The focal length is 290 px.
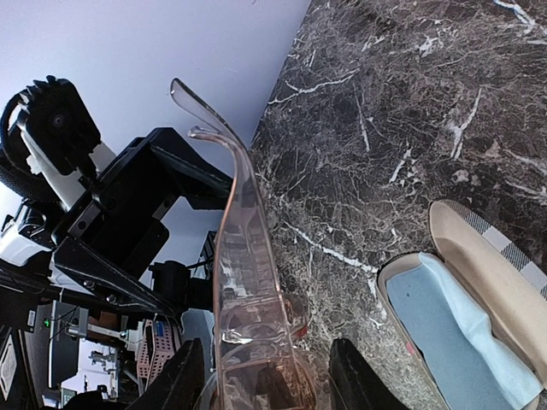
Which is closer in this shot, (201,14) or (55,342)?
(201,14)

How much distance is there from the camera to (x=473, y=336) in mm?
147

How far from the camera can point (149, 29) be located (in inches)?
20.55

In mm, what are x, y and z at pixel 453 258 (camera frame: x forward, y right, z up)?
(187, 141, -40)

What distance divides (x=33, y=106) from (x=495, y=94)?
32.1cm

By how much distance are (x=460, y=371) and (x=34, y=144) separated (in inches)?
11.03

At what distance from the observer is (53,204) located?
23.4 cm

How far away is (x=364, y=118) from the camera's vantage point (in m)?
0.33

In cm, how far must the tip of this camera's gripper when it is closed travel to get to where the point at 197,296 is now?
46.7

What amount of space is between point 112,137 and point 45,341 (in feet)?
2.42

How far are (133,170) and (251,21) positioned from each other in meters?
0.57

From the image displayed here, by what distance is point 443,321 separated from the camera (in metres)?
0.17

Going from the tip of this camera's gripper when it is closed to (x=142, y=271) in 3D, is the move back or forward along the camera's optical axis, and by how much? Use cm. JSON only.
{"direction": "forward", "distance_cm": 10.3}

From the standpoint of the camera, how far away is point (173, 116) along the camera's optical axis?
61.0cm

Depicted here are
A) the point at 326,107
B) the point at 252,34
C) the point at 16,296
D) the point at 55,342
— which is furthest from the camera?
the point at 55,342

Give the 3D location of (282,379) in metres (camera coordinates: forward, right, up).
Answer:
(0.069, 0.005, -0.047)

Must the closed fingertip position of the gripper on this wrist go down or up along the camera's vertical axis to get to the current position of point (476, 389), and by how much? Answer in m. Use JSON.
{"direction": "down", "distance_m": 0.062}

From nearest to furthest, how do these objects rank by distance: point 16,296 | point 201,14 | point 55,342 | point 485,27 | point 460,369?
point 460,369, point 485,27, point 201,14, point 16,296, point 55,342

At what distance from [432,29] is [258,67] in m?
0.44

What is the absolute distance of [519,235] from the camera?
0.492 feet

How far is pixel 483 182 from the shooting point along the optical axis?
185 millimetres

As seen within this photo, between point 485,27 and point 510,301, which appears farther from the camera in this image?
point 485,27

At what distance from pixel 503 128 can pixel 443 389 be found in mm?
194

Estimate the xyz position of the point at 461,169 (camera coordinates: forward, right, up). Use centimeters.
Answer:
(20.4, 16.3, 3.0)

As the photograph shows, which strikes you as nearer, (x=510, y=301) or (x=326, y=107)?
(x=510, y=301)

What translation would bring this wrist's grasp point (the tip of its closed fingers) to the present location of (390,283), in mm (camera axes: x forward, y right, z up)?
(109, 94, -7)

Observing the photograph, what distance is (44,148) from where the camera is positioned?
4.91 inches
